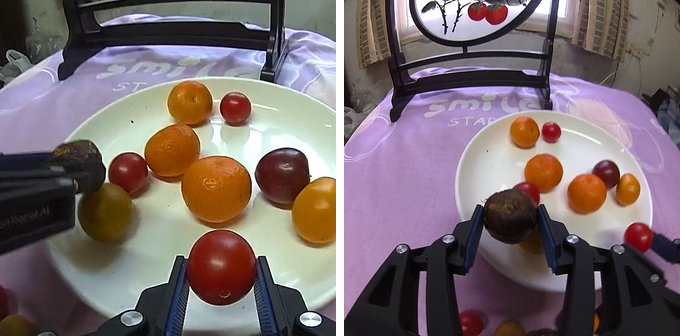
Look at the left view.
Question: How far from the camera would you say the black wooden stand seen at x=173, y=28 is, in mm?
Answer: About 407mm from the camera.

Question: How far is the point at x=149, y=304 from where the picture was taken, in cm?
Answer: Roughly 8.6cm.

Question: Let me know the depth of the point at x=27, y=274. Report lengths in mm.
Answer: Approximately 192mm.

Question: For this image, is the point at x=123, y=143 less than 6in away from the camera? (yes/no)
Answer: no

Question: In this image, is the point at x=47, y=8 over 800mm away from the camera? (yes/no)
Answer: yes

